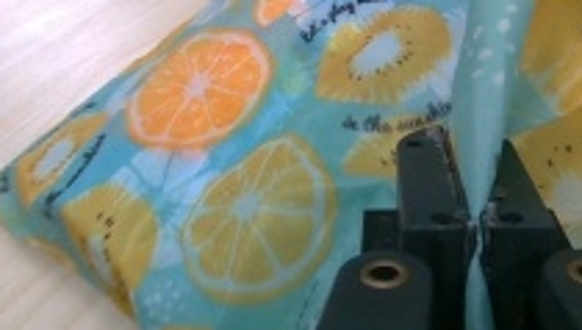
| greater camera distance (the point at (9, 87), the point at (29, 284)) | The point at (9, 87). |
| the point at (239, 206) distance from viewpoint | 7 in. |
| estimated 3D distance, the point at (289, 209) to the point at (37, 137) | 6 in. |
